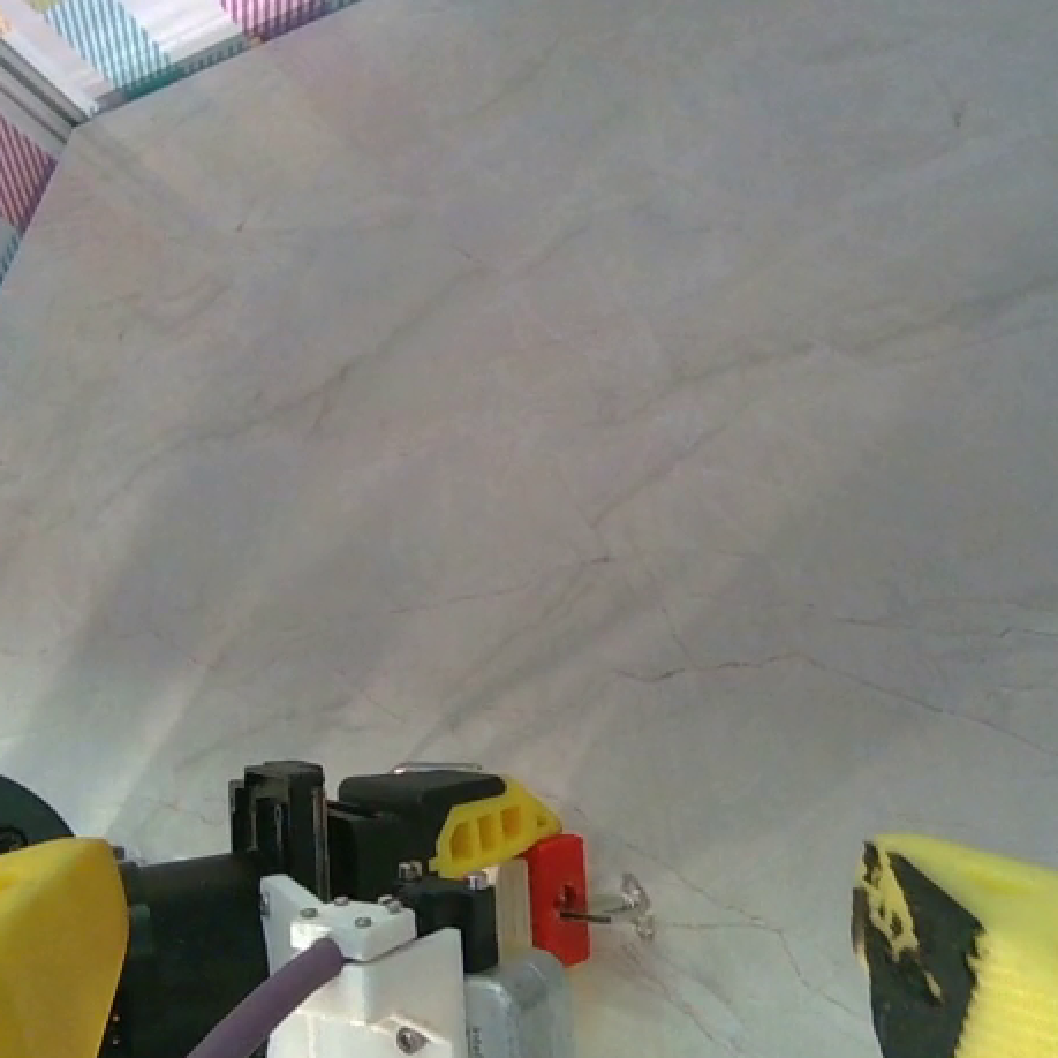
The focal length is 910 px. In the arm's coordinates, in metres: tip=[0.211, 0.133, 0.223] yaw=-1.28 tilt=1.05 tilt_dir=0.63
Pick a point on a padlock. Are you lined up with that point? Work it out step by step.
Padlock: at (556, 893)
Where the gripper would land if lowered straight down: (858, 977)
Error right in the image ≈ -0.079 m
Error up in the image ≈ 0.025 m
Image right, in the arm's axes = (cos(yaw), sin(yaw)) = (cos(-1.28), sin(-1.28)) = (0.287, -0.958)
Image up, in the arm's axes = (-sin(yaw), cos(yaw)) = (0.958, 0.287)
Move = error right * image right + error up * image up = -0.079 * (0.287, -0.958) + 0.025 * (0.958, 0.287) = (0.001, 0.083) m
Goal = tip + move = (0.211, 0.133) + (0.001, 0.083) = (0.212, 0.216) m
Length of the move = sqrt(0.001^2 + 0.083^2) = 0.083 m
Lined up (within 0.02 m)? 0.083 >= 0.02, so no
